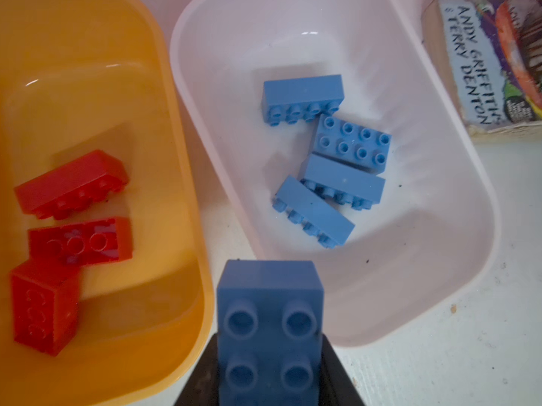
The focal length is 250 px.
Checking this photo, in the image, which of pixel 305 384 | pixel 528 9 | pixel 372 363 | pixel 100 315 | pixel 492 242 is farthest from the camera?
pixel 528 9

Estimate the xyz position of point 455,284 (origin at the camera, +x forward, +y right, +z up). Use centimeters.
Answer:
(17.0, 12.3, -5.1)

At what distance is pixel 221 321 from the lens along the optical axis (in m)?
0.072

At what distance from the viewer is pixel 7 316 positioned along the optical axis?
17.6 cm

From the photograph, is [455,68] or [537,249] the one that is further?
[537,249]

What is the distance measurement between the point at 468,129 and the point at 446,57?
67 millimetres

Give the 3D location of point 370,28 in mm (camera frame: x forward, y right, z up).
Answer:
(205, 79, 131)

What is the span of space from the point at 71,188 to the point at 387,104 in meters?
0.259

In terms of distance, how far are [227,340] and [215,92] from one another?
19.4 centimetres

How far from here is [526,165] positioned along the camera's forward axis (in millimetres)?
253

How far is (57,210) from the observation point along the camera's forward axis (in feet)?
0.613

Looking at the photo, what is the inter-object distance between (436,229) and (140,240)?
25.1 cm

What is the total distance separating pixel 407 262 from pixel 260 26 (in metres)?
0.228

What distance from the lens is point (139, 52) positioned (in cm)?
20.5

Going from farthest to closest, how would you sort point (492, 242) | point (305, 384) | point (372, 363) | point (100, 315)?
point (372, 363), point (100, 315), point (492, 242), point (305, 384)

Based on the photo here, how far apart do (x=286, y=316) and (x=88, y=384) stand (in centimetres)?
17.0

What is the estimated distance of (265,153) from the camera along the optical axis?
0.734ft

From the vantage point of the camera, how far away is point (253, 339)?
7.3 centimetres

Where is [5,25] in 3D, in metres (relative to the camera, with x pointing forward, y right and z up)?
(0.171, -0.182, 0.114)

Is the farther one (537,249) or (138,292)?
(537,249)

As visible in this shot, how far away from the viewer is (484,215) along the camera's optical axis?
0.585 ft

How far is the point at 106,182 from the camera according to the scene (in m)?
0.186
